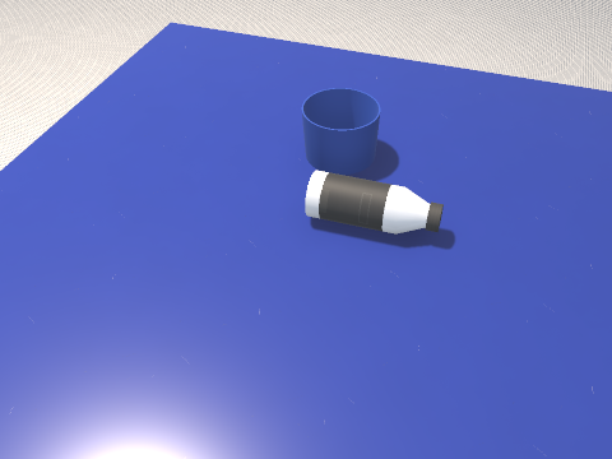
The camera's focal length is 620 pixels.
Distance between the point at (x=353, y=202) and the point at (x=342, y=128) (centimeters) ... 18.5 centimetres
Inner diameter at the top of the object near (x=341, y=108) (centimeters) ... 8.8 centimetres
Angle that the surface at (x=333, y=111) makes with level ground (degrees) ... 87°
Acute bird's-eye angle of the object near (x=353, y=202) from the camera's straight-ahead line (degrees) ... 70°
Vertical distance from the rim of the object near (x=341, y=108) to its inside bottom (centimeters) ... 5.9 centimetres
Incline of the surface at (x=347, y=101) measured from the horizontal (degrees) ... 88°
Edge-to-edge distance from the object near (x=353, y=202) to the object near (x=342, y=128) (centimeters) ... 4.2 centimetres
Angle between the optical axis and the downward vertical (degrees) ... 47°
